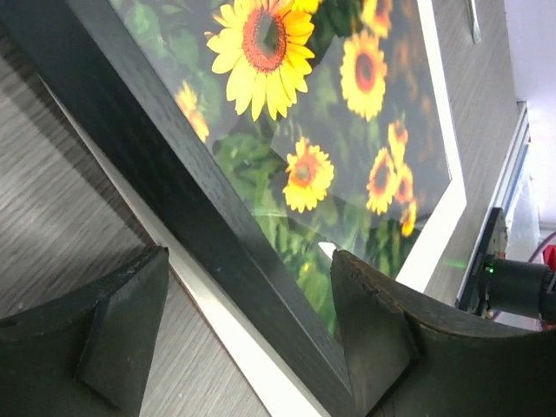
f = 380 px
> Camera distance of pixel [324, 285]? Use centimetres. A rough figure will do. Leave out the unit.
23
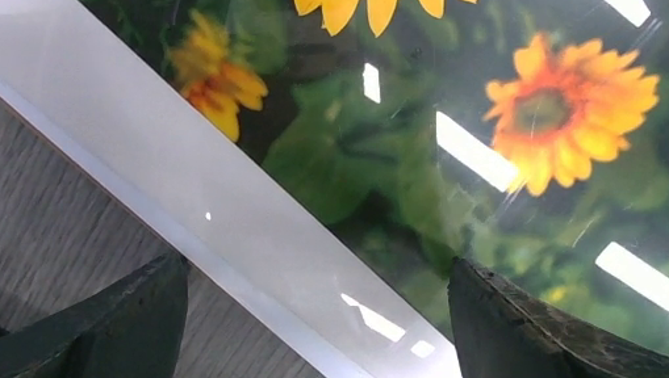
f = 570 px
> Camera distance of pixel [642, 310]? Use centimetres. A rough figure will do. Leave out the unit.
16
